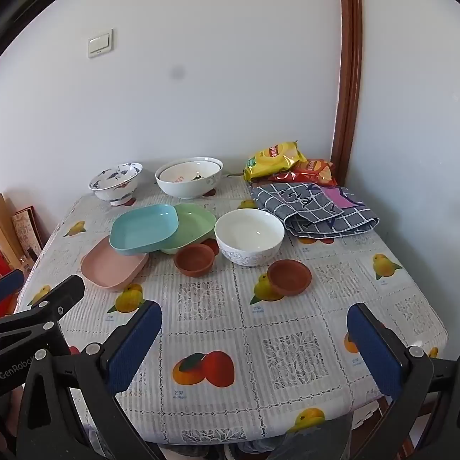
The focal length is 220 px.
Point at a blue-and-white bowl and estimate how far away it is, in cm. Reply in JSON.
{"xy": [123, 182], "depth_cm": 49.0}
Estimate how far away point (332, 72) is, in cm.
55.3
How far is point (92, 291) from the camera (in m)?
0.326
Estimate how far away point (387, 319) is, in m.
0.303
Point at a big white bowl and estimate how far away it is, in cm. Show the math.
Position in the image: (249, 237)
Edge pixels: (216, 239), (284, 235)
Size in the image = √((284 - 216)² + (239 - 235)²) = 68 px
Real size ≈ 11.9 cm
Depth = focal length · real size / size in the image = 220 · 11.9 / 68 = 38.5 cm
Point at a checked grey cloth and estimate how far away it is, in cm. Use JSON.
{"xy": [314, 211], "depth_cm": 48.8}
